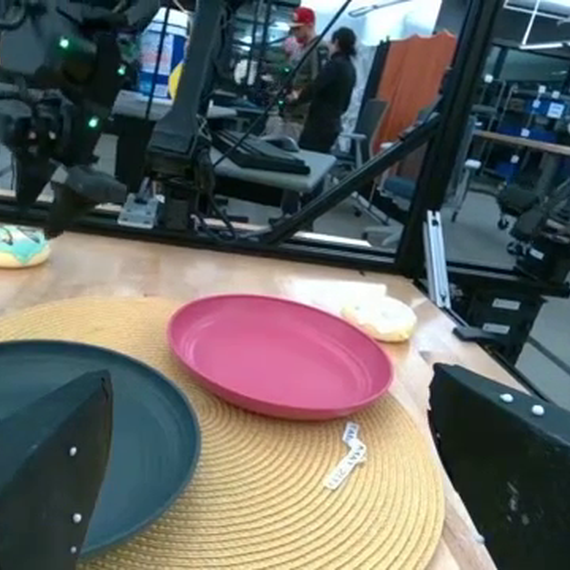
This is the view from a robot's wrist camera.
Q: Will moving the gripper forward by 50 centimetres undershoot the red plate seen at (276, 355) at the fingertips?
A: No
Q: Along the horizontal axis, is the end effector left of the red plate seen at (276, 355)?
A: Yes
